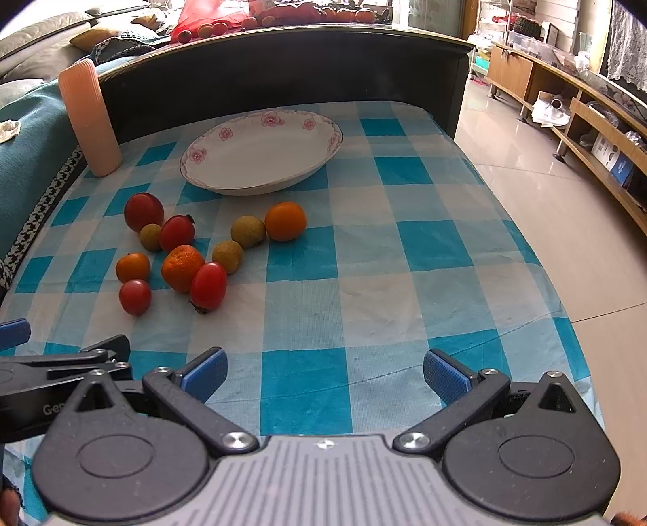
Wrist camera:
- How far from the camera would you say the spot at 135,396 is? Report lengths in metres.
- 0.073 metres
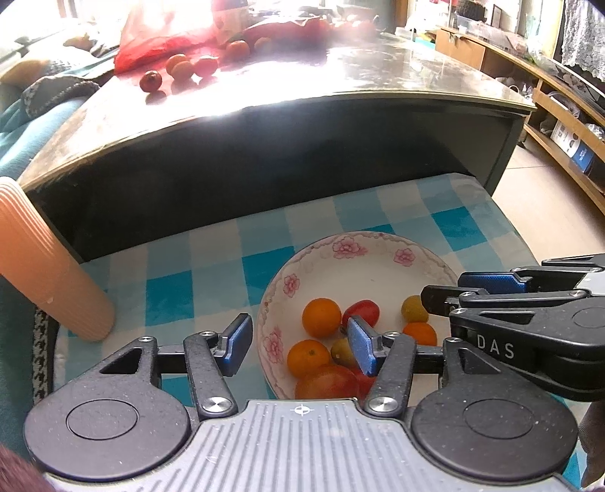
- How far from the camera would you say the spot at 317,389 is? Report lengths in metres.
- 0.164 metres
